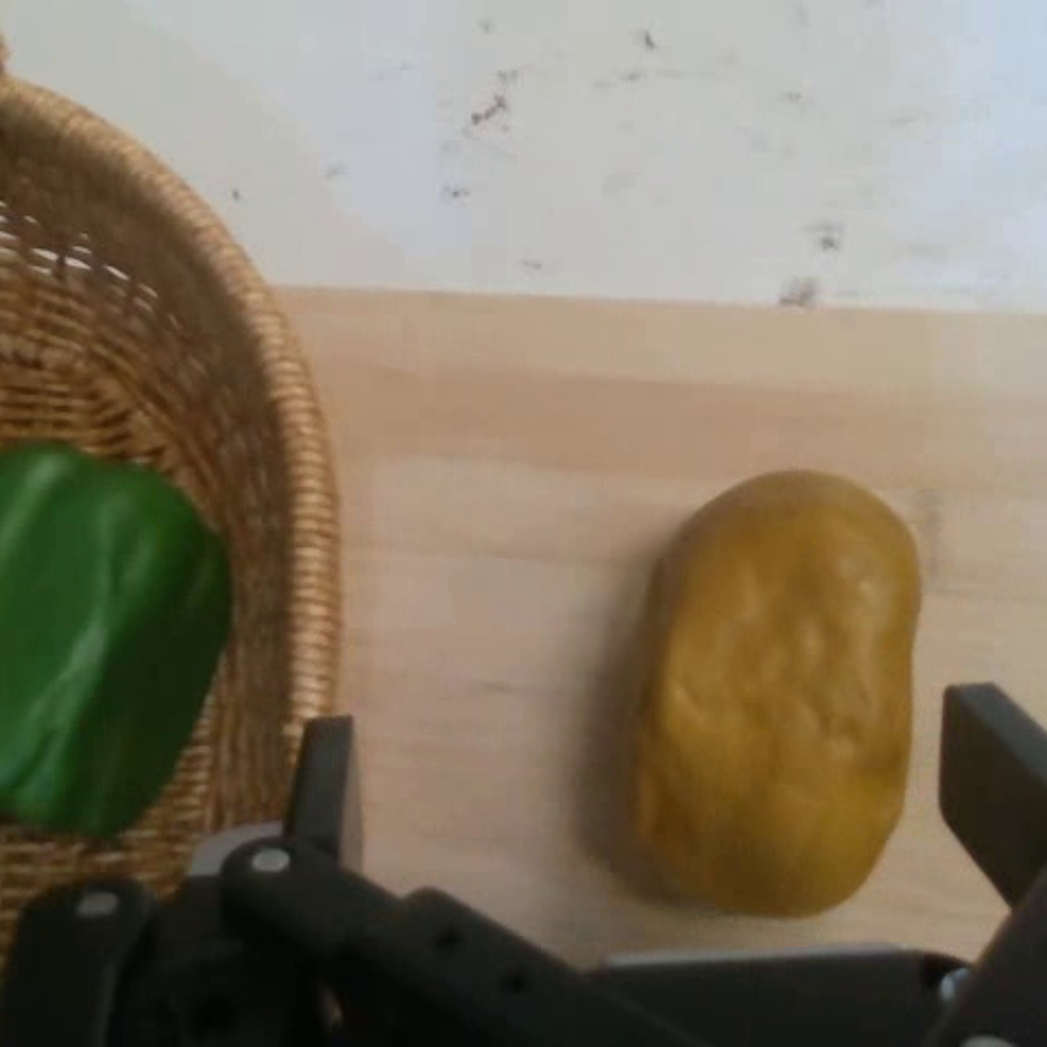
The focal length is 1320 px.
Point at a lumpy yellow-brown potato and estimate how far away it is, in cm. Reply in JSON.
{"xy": [775, 696], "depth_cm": 26.2}
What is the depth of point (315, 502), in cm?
25.9
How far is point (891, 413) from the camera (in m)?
0.33
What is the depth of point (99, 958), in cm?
11.3
